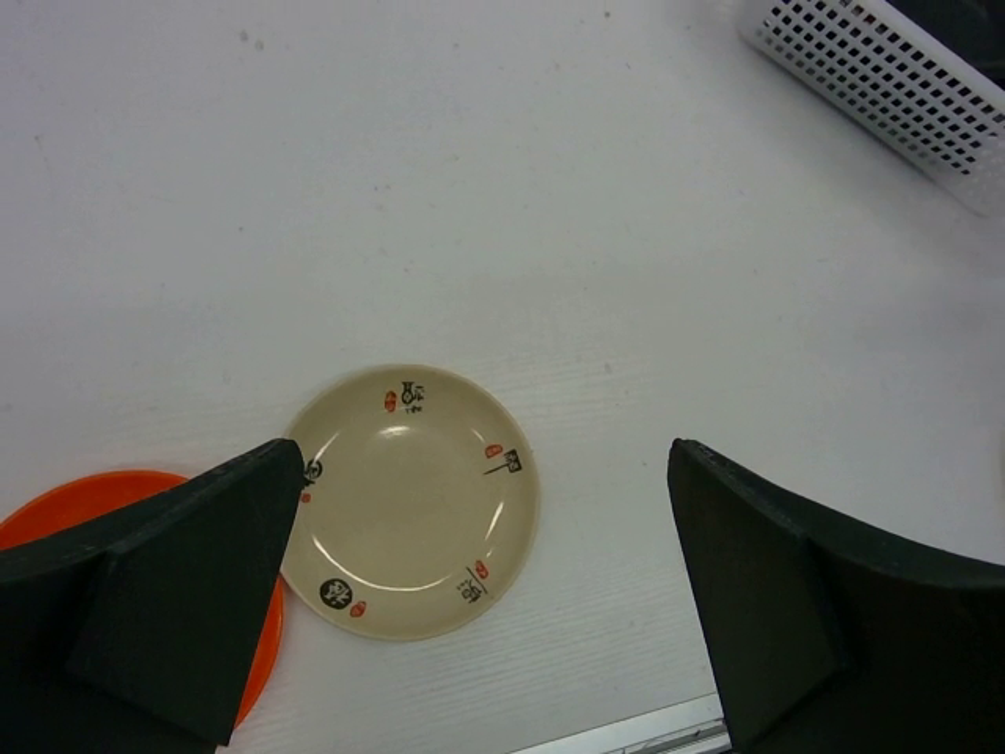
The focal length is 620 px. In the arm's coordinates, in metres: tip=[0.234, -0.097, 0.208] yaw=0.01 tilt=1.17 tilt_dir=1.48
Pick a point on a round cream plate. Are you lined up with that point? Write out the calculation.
Round cream plate: pixel (416, 517)
Spot straight below the gripper: (411, 510)
Gap right in the picture ≈ 0.003 m
Gap up in the picture ≈ -0.004 m
Picture right, in the arm's axes = (cos(yaw), sin(yaw)) = (cos(0.01), sin(0.01)) = (1.000, 0.010)
Picture up, in the arm's axes = (-sin(yaw), cos(yaw)) = (-0.010, 1.000)
Move = gap right × picture right + gap up × picture up = 0.003 × (1.000, 0.010) + (-0.004) × (-0.010, 1.000) = (0.003, -0.004) m
Target = tip + move = (0.234, -0.097) + (0.003, -0.004) = (0.237, -0.101) m
Length of the move = √(0.003² + (-0.004)²) = 0.005 m
Lined up (within 0.02 m)? 0.005 < 0.02, so yes
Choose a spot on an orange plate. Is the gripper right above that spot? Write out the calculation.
Orange plate: pixel (96, 495)
Spot straight below the gripper: (411, 510)
Gap right in the picture ≈ -0.158 m
Gap up in the picture ≈ 0.004 m
Picture right, in the arm's axes = (cos(yaw), sin(yaw)) = (cos(0.01), sin(0.01)) = (1.000, 0.010)
Picture up, in the arm's axes = (-sin(yaw), cos(yaw)) = (-0.010, 1.000)
Move = gap right × picture right + gap up × picture up = -0.158 × (1.000, 0.010) + 0.004 × (-0.010, 1.000) = (-0.158, 0.002) m
Target = tip + move = (0.234, -0.097) + (-0.158, 0.002) = (0.076, -0.095) m
Length of the move = √((-0.158)² + 0.002²) = 0.158 m
Lined up (within 0.02 m)? 0.158 ≥ 0.02, so no
